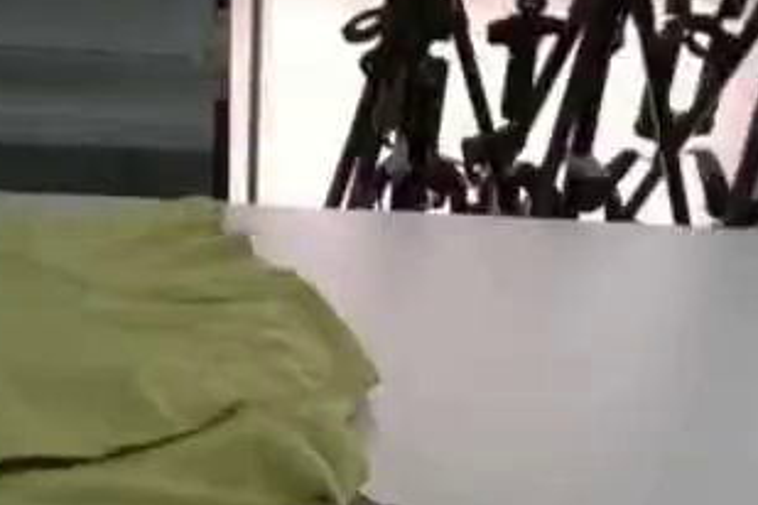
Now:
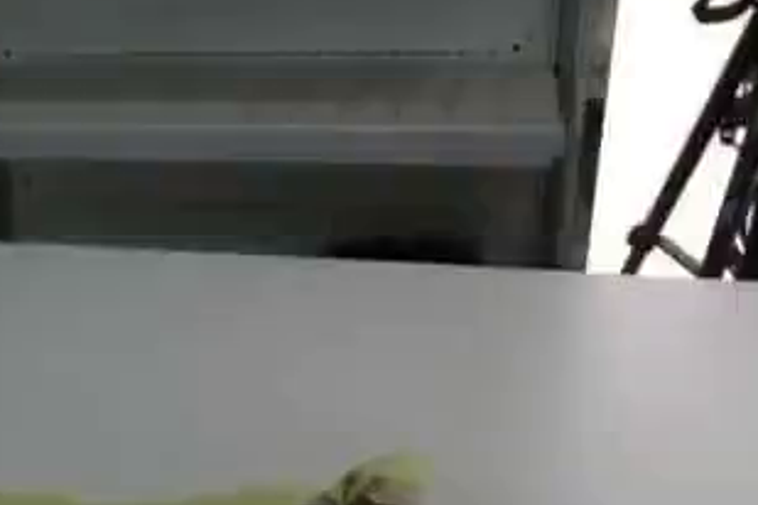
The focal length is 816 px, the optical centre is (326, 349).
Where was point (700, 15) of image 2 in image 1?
[348, 36]
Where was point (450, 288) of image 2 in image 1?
[24, 205]
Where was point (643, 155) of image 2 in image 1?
[320, 152]
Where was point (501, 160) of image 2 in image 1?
[167, 143]
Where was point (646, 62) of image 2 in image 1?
[315, 73]
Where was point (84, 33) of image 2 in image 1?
out of view
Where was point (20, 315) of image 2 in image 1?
out of view
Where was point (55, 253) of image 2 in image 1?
out of view
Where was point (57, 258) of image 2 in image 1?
out of view
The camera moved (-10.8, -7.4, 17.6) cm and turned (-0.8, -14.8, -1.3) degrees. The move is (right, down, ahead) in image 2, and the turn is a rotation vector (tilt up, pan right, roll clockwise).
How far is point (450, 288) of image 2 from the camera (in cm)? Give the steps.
Match in image 1: (24, 205)
Lens distortion: small
With the camera's turn undone = (24, 205) rotated by (0.8, 14.8, 1.3) degrees = (250, 198)
Shift in x = 250 − 450 = -200 px
Pixels from centre = 250 − 326 = -76 px
Depth = (focal length × move right − pixels from centre × move ahead) ÷ shift = (816 × (-10.8) − (-76) × 17.6) ÷ (-200) = (-8812.8 − (-1337.6)) ÷ (-200) = -7475.2 ÷ (-200) = 37.4 cm
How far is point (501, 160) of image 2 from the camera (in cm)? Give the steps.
Match in image 1: (167, 143)
Lens distortion: small
With the camera's turn undone = (167, 143) rotated by (0.8, 14.8, 1.3) degrees = (384, 133)
Shift in x = 384 − 501 = -117 px
Pixels from centre = 384 − 326 = 58 px
Depth = (focal length × move right − pixels from centre × move ahead) ÷ shift = (816 × (-10.8) − 58 × 17.6) ÷ (-117) = (-8812.8 − 1020.8) ÷ (-117) = -9833.6 ÷ (-117) = 84.0 cm
